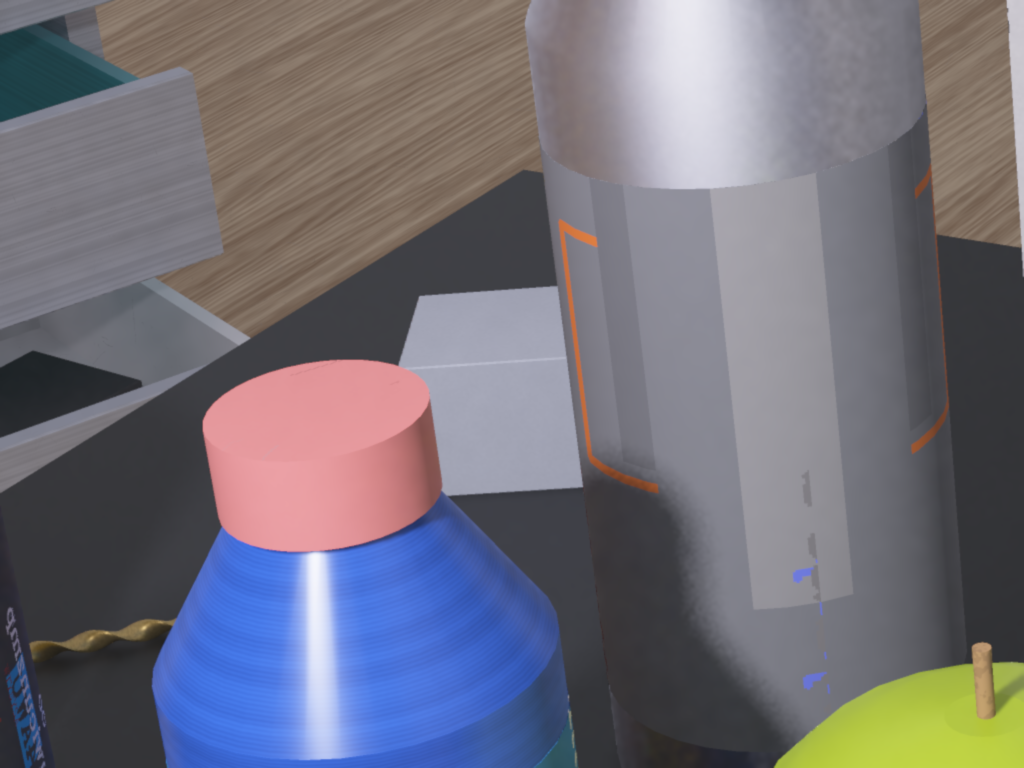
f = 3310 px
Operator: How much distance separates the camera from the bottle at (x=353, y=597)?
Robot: 42.6 cm
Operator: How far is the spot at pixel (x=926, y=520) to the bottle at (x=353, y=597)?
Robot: 13.9 cm
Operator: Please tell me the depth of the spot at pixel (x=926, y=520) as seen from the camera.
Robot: 53.4 cm
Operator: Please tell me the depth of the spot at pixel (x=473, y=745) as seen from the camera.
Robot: 42.8 cm
